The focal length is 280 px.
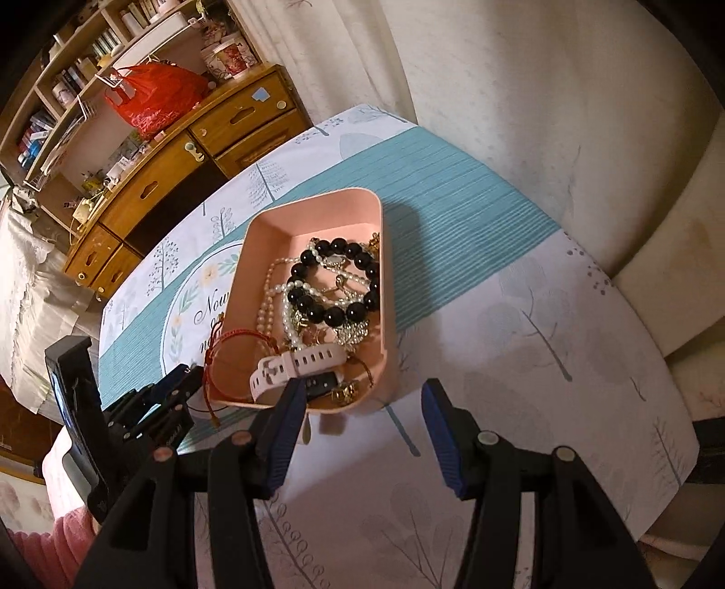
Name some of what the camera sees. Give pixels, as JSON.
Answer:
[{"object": "bead bracelet", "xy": [335, 285]}, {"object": "tray", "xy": [389, 326]}]

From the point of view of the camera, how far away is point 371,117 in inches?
13.61

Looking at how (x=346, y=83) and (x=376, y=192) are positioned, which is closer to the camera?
(x=376, y=192)

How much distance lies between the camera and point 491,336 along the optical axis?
0.184 metres

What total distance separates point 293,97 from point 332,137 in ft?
1.945

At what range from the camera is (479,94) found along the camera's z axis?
187 mm

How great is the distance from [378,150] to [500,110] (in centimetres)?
16.0

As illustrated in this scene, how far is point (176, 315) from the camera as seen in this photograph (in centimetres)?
29.2

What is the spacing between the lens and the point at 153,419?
15.5cm

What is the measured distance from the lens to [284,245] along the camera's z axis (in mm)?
268

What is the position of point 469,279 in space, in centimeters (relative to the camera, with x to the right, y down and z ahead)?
(8.3, -2.6, 20.6)

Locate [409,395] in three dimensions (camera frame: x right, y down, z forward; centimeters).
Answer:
(3.1, 5.8, 18.5)

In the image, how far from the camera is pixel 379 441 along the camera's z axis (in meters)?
0.177

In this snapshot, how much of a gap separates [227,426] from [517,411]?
0.235 m

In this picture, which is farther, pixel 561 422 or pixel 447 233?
pixel 447 233

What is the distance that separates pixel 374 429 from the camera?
0.182 meters

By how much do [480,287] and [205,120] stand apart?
928 mm

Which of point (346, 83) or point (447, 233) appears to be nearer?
point (447, 233)
